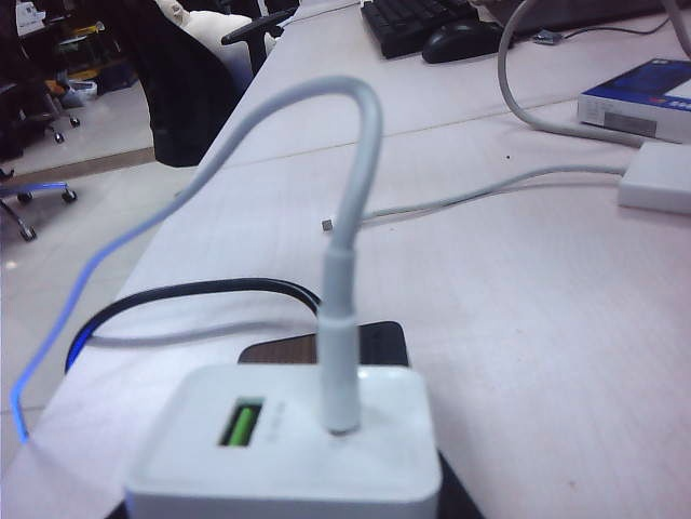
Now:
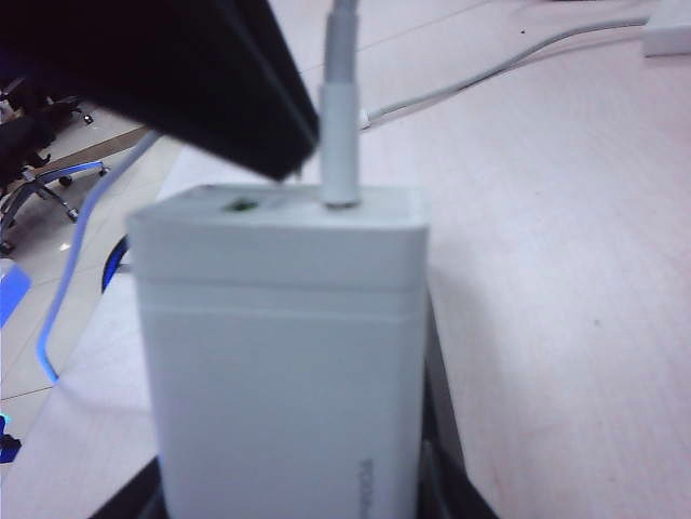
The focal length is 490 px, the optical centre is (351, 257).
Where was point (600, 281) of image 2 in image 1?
[576, 437]
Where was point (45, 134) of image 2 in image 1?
[13, 150]
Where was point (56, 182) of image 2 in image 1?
[15, 198]
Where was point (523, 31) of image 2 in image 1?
[508, 157]
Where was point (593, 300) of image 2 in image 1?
[569, 456]
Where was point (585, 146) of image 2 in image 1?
[563, 289]
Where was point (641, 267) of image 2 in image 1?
[614, 428]
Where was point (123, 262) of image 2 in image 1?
[97, 334]
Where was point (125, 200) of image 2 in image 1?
[85, 226]
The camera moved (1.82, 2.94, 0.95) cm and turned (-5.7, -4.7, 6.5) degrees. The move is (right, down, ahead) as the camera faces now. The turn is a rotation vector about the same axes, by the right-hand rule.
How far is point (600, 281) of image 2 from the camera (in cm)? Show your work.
Same point in image 1: (576, 437)
Lens distortion: small
Corrected for the turn = (576, 437) rotated by (5.7, 4.7, -6.5) degrees = (636, 361)
Shift in y = 361 - 281 = 80 px
Pixels from centre = 361 - 257 = 104 px
Depth = (focal length · move down - pixels from centre · move ahead) / shift = (490 · 2.94 - 104 · 0.95) / 80 = (1440.6 - 98.8) / 80 = 1341.8 / 80 = 16.8 cm
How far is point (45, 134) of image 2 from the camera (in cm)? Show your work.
Same point in image 1: (13, 150)
Lens distortion: small
Corrected for the turn = (13, 150) rotated by (5.7, 4.7, -6.5) degrees = (50, 141)
Shift in y = 141 - 134 = 7 px, too small to triangulate
Depth ≈ 268.8 cm
